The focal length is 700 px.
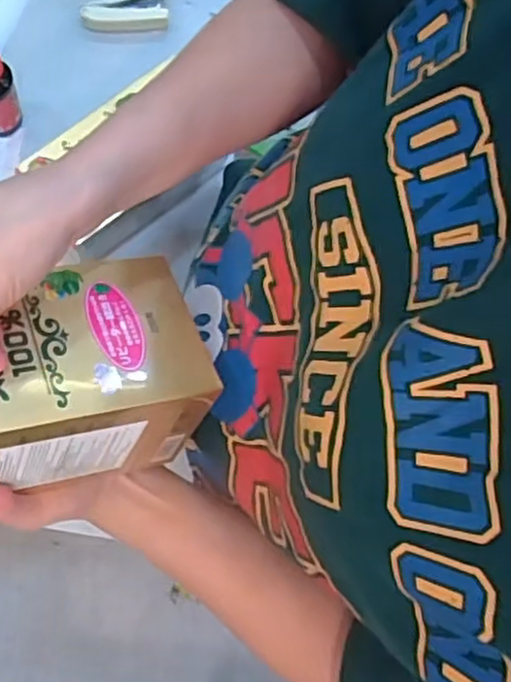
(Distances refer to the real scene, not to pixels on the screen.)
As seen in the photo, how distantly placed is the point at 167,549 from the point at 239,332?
14.1 cm

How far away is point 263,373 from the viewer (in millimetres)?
381

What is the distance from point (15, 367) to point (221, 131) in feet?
0.532

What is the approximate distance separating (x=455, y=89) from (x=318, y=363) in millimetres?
118

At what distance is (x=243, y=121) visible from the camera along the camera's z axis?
1.217 ft

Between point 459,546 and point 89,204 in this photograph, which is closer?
point 459,546

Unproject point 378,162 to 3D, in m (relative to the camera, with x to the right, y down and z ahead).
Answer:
(0.045, -0.071, 0.285)

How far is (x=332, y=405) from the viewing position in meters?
0.291

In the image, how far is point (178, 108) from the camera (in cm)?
33.4

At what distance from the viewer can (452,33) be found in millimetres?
267

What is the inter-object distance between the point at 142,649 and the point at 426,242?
1262 mm

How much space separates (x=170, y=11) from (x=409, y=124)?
20.87 inches

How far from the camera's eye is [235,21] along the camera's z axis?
0.359m

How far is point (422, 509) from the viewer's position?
10.51 inches

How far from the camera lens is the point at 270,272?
361mm

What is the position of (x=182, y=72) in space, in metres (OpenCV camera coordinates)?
(-0.038, -0.134, 0.339)

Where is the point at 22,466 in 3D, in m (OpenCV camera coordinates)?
(-0.123, 0.065, 0.352)

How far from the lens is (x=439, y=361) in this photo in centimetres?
25.8

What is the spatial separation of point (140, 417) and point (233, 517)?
0.113 metres
